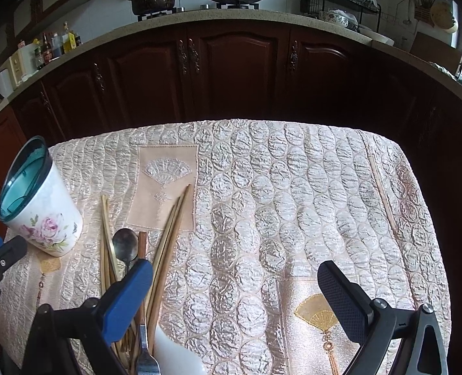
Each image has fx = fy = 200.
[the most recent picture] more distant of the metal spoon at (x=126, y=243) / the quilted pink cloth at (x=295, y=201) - The quilted pink cloth
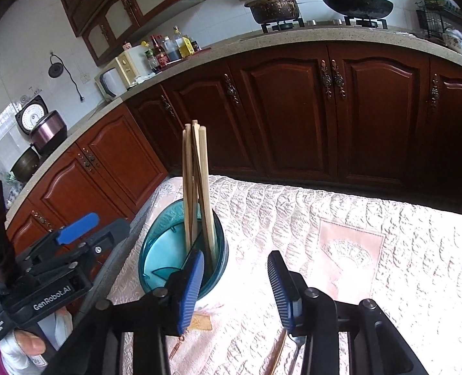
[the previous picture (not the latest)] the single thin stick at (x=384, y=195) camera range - 24.6 cm
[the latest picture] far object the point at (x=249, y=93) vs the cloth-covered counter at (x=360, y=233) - The point at (x=249, y=93)
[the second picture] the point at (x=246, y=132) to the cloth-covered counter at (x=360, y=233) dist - 78.7 cm
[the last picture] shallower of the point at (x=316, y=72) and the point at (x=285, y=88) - The point at (x=316, y=72)
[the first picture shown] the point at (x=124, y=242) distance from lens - 21.0 cm
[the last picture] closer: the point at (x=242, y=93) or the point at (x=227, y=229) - The point at (x=227, y=229)
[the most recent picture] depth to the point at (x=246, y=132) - 93.5 cm
